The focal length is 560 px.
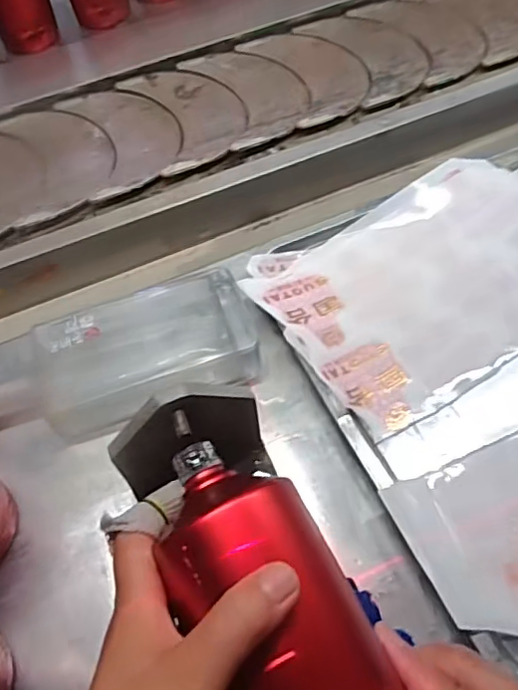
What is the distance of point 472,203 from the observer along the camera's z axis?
0.55 m

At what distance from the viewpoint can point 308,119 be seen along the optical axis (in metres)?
0.58

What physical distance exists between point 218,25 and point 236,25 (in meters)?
0.02

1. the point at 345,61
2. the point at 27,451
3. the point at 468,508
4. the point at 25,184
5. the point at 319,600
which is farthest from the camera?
the point at 345,61

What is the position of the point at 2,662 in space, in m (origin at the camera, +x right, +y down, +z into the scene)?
(-0.159, 0.194, 0.354)

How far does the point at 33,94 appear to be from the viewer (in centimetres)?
64.5

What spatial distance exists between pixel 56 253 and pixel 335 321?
0.918 feet

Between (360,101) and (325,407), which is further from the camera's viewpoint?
(360,101)

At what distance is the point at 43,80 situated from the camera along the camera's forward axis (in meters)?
0.66

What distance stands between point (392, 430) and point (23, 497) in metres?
0.29

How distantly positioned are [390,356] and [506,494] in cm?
12.9

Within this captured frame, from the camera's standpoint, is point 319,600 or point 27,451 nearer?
point 319,600

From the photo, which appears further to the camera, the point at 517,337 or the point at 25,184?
the point at 25,184

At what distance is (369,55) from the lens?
648mm

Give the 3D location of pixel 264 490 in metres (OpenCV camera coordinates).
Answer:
(0.002, 0.074, 0.299)

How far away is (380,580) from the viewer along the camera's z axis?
1.312ft

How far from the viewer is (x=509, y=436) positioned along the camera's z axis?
44.1cm

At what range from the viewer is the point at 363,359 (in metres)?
0.47

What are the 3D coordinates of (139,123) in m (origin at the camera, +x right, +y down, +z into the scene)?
(-0.132, -0.246, 0.601)

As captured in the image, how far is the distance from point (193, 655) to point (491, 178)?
1.638ft

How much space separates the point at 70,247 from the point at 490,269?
39.9cm

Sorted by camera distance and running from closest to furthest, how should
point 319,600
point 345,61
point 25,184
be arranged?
point 319,600, point 25,184, point 345,61

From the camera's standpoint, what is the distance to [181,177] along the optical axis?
565mm
